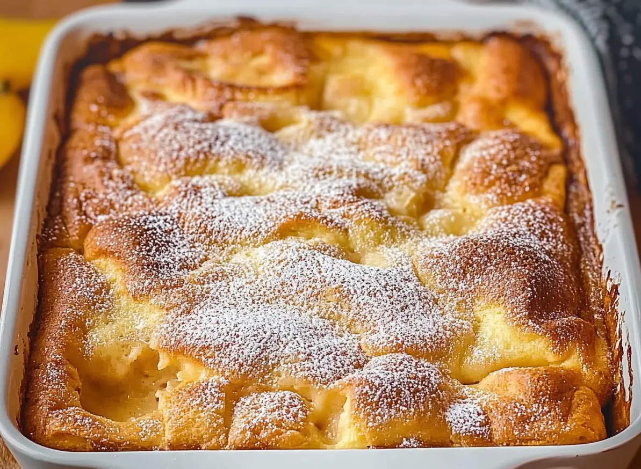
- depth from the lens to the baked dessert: 0.453 metres
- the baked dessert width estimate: 0.205 metres
